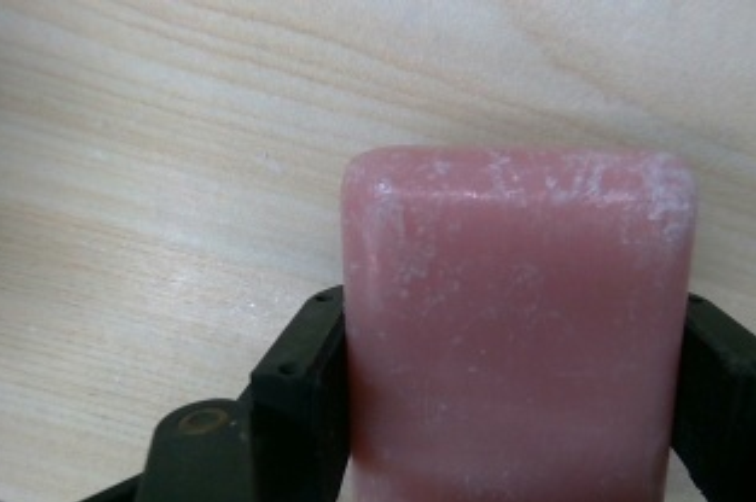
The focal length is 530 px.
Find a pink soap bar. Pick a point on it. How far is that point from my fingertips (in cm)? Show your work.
Where the fingertips would meet: pixel (499, 319), depth ≈ 11.2 cm
Pink soap bar: pixel (518, 247), depth ≈ 7.0 cm
Ahead = object depth - fingertip depth = 7.0 - 11.2 = -4.2 cm
Right of the fingertips ≈ -0.1 cm
Down from the fingertips ≈ -1.2 cm
Total distance = √(ahead² + right² + down²) = √((-4.2)² + (-0.1)² + (-1.2)²) = 4.4 cm
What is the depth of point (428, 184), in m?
0.069
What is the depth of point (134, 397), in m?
0.125
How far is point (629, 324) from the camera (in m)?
0.072
